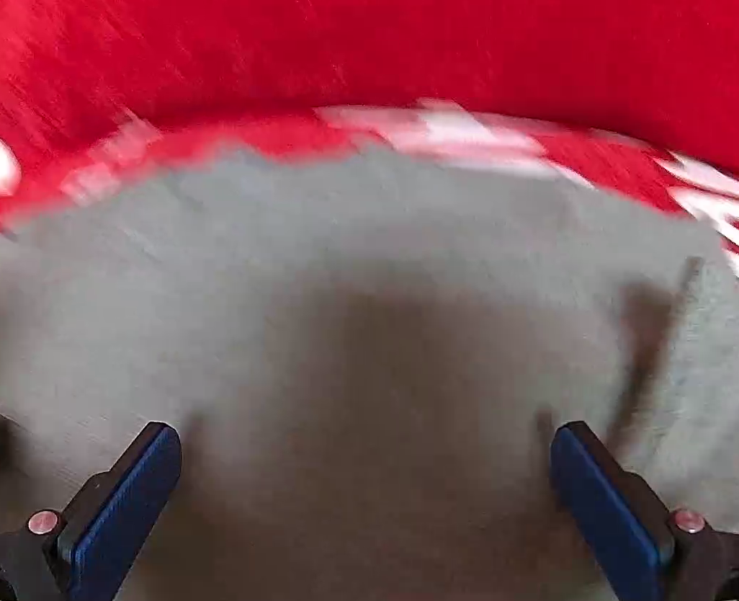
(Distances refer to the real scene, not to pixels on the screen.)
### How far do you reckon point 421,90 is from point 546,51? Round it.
3 inches

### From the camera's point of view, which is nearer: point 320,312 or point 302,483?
point 302,483

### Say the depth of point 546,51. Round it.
9 inches

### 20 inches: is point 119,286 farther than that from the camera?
no

